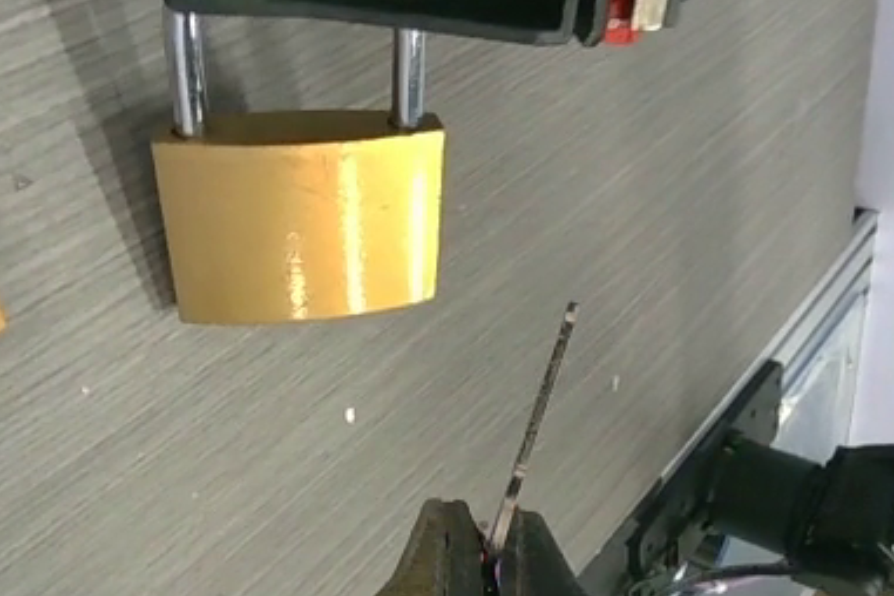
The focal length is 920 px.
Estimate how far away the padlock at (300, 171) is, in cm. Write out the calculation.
Real size ≈ 6.5 cm
Edge pixels: (155, 165), (440, 178)
Size in the image = √((440 − 155)² + (178 − 165)²) = 285 px
Distance = focal length × real size / size in the image = 920 × 6.5 / 285 = 21.0 cm
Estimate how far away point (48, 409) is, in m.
0.216
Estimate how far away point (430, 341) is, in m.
0.329
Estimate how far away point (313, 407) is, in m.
0.290
